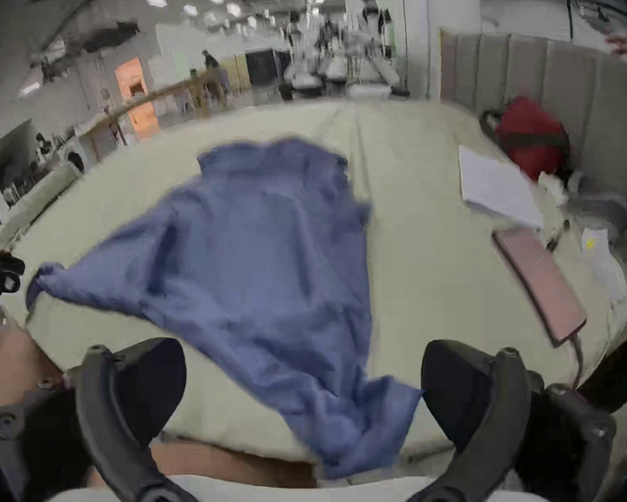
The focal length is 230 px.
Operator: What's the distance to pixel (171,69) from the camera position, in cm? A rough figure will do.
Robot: ~418 centimetres
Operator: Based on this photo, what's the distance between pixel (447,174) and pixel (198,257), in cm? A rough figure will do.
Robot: ~40 centimetres
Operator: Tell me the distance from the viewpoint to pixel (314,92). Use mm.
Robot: ~3036 millimetres
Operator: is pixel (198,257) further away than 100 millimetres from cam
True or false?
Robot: True
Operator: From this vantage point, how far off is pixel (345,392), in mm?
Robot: ~141 millimetres
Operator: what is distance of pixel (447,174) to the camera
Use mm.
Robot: ~328 millimetres
